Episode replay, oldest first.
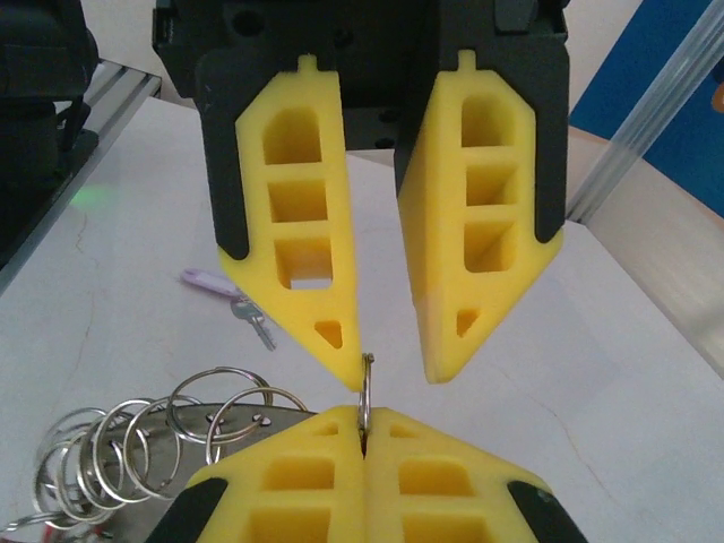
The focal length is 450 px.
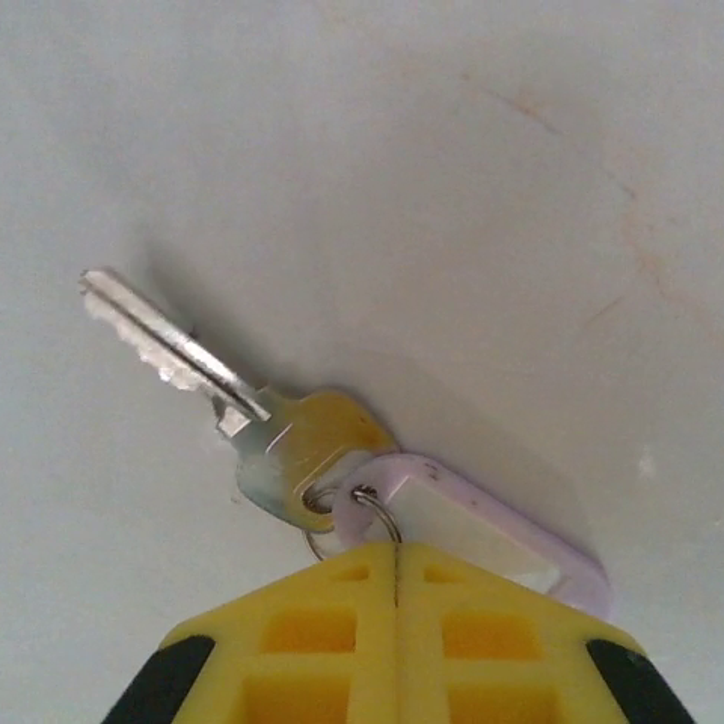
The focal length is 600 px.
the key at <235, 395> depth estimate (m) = 0.090
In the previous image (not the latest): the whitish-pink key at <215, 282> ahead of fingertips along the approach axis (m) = 0.226
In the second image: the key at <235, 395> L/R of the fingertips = left
